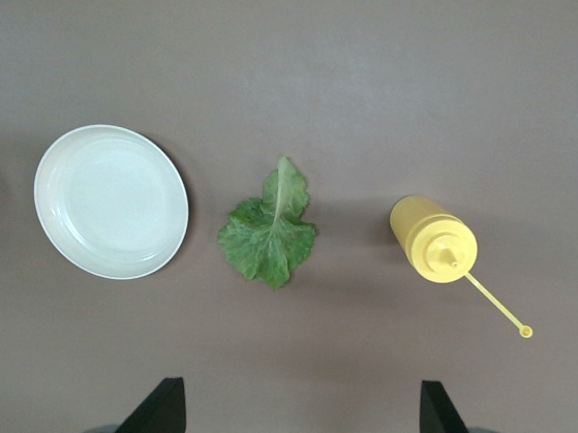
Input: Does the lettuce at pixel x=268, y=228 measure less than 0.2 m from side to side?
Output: Yes.
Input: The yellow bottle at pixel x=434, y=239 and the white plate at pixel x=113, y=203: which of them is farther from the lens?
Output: white plate
